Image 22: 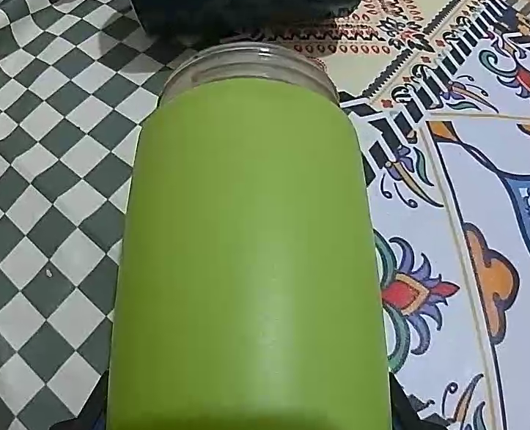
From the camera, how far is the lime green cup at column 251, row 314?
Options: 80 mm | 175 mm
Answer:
80 mm
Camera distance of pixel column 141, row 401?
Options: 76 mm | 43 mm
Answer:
76 mm
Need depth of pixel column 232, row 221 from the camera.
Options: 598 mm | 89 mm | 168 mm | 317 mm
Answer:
89 mm
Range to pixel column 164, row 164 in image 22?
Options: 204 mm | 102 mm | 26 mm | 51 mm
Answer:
102 mm
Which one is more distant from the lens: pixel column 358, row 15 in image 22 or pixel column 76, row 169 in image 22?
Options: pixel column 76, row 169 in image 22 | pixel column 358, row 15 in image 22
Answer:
pixel column 358, row 15 in image 22
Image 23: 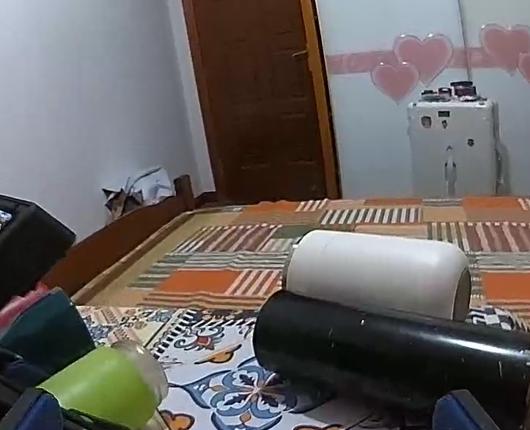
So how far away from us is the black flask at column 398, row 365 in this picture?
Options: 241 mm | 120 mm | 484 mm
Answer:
241 mm
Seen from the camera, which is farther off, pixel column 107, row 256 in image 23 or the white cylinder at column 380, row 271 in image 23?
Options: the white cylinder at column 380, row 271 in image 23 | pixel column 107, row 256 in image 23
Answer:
pixel column 107, row 256 in image 23
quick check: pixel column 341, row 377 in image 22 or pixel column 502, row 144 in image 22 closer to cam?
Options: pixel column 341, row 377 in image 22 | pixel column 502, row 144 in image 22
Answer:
pixel column 341, row 377 in image 22
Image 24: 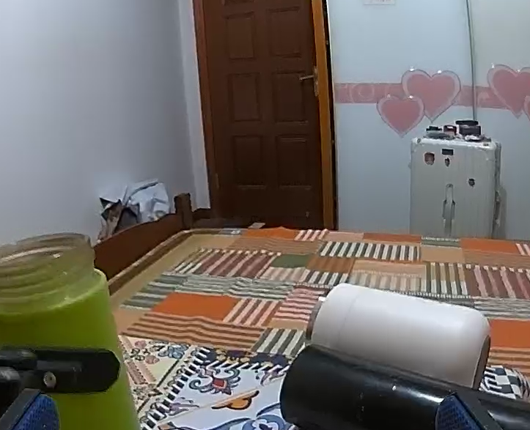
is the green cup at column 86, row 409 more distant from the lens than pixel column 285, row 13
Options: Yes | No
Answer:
No
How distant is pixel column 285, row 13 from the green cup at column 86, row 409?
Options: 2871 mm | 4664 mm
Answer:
2871 mm
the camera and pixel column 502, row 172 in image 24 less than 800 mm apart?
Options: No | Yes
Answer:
No
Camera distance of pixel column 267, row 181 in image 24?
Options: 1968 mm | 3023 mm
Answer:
3023 mm
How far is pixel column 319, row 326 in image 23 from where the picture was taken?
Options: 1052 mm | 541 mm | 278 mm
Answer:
278 mm
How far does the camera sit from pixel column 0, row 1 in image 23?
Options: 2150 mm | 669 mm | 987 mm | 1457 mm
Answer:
1457 mm
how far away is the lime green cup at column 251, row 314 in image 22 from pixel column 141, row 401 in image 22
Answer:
27 mm
